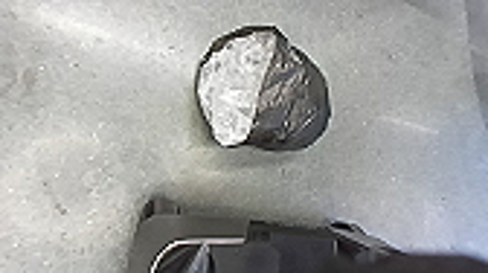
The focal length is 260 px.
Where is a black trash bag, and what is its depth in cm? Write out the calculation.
Position in the image: (283, 126)
Edge pixels: (198, 88), (326, 88)
Apparent size = 326 − 198 = 128 px
Physical size ≈ 32.6 cm
Depth = focal length × physical size / apparent size = 260 × 32.6 / 128 = 66.2 cm
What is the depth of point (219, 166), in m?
0.747
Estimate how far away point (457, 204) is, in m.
1.282
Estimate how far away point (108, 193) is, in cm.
64.7
